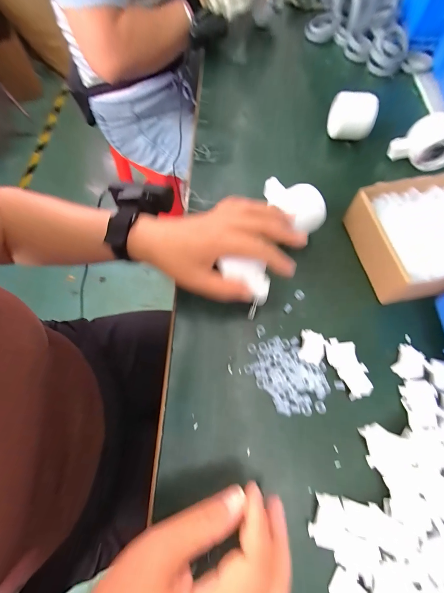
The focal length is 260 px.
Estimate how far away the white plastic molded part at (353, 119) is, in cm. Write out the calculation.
Endpoints: (327, 116), (377, 116)
Actual span ≈ 7.7 cm
Apparent span = 377 - 327 = 50 px
Distance = focal length · actual span / apparent span = 260 · 7.7 / 50 = 40.0 cm
